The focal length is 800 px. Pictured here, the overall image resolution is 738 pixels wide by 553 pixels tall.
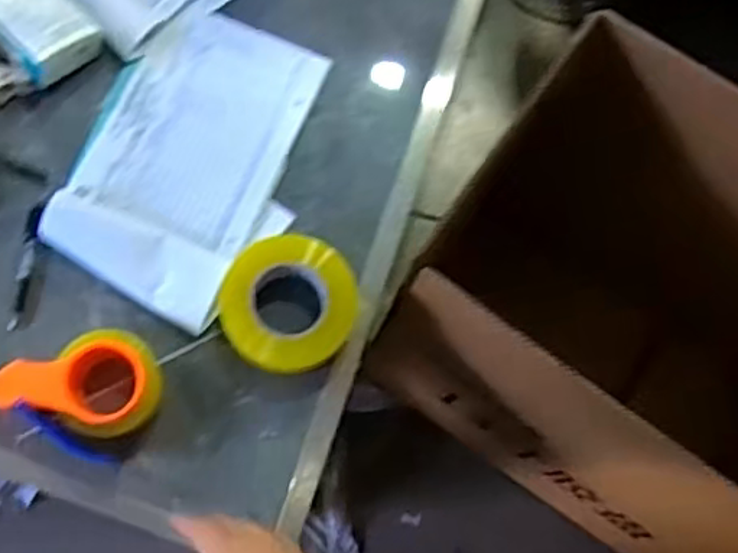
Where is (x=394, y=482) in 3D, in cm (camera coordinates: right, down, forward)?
(3.7, 32.6, 126.4)

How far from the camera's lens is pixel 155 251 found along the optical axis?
0.854 metres

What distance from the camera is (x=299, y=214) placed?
34.72 inches

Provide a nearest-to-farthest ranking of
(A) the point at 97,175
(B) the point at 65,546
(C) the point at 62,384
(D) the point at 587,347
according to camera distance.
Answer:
(C) the point at 62,384 < (A) the point at 97,175 < (B) the point at 65,546 < (D) the point at 587,347

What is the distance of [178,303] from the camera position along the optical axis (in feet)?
2.766

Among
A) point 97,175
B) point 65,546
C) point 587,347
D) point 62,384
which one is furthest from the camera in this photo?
point 587,347

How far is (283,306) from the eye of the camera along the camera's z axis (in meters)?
0.848

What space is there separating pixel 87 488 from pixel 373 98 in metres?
0.521

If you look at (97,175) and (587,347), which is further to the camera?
(587,347)

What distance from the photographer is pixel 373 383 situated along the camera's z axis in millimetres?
1262

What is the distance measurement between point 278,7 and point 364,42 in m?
0.112

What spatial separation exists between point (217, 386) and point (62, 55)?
40.5cm

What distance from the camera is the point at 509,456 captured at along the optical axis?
3.743ft

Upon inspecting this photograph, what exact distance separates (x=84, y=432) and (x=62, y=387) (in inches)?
1.96

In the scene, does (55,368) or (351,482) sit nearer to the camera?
(55,368)

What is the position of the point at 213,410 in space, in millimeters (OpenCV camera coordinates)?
(-166, 142, 830)

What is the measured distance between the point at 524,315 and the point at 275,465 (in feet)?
2.395

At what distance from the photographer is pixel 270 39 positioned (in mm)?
948

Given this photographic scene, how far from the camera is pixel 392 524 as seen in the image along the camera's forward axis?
49.37 inches

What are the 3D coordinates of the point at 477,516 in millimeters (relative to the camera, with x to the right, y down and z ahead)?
(162, 369, 1244)

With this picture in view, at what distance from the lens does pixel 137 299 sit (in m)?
0.839

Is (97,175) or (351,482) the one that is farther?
(351,482)

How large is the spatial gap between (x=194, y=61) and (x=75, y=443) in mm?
457
